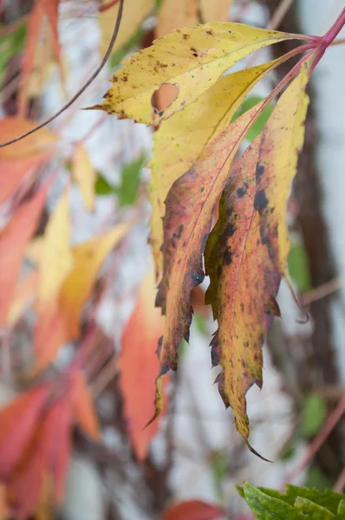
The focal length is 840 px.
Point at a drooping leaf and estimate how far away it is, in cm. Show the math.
Pixel: (192, 233)
Opposite edges: (156, 405), (252, 108)
Apparent span = sqrt((252 - 156)**2 + (405 - 108)**2) = 312 px
Physical span ~ 9.1 cm
Depth = focal length * physical span / apparent span = 840 * 9.1 / 312 = 24.5 cm
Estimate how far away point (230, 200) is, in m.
0.24
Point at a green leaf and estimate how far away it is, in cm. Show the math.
Pixel: (270, 505)
Opposite edges: (244, 494), (304, 519)
Apparent span = sqrt((304 - 244)**2 + (519 - 494)**2) = 65 px
Physical span ~ 1.8 cm
Depth = focal length * physical span / apparent span = 840 * 1.8 / 65 = 23.3 cm
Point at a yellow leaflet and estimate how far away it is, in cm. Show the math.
Pixel: (280, 165)
Opposite edges: (282, 274), (306, 61)
Apparent span = sqrt((306 - 282)**2 + (274 - 61)**2) = 214 px
Physical span ~ 5.6 cm
Depth = focal length * physical span / apparent span = 840 * 5.6 / 214 = 22.0 cm
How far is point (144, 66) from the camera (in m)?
0.25
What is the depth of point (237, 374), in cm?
22.9
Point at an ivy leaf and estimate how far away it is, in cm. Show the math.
Pixel: (241, 287)
Opposite edges: (238, 430), (257, 139)
Apparent span = sqrt((257 - 238)**2 + (430 - 139)**2) = 292 px
Physical span ~ 8.1 cm
Depth = focal length * physical span / apparent span = 840 * 8.1 / 292 = 23.3 cm
